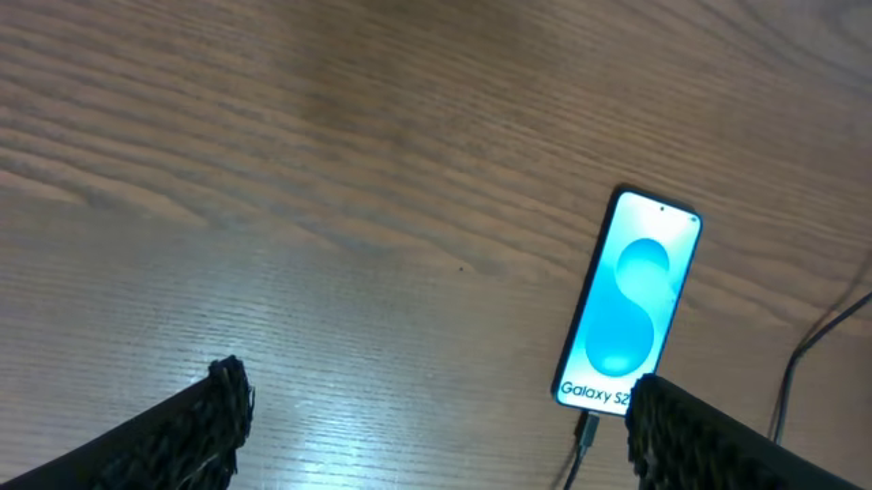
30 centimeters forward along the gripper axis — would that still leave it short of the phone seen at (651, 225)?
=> No
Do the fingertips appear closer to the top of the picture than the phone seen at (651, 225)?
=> No
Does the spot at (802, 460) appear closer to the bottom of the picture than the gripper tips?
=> Yes
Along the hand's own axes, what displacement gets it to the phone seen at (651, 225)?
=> Right 15 centimeters, down 5 centimeters, forward 21 centimeters
